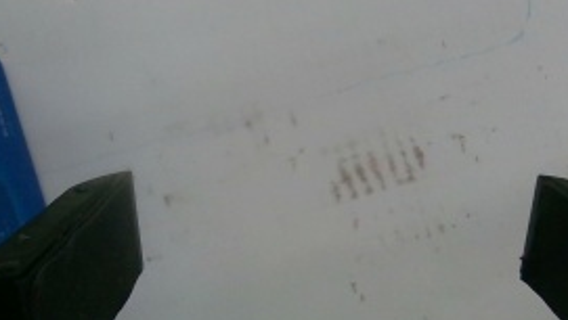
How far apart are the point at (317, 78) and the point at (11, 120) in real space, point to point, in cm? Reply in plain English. approx 20.7cm
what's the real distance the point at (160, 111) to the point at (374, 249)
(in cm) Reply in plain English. I'd say 17.9cm.
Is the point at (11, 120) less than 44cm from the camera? yes
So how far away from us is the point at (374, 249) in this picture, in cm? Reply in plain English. The depth is 32.4cm.
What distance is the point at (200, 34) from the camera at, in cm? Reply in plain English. Roughly 32.1cm from the viewpoint.
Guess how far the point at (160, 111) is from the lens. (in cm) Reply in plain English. It's roughly 31.6cm from the lens.
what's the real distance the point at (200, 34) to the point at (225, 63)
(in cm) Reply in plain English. approx 2.7cm
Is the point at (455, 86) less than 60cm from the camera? yes
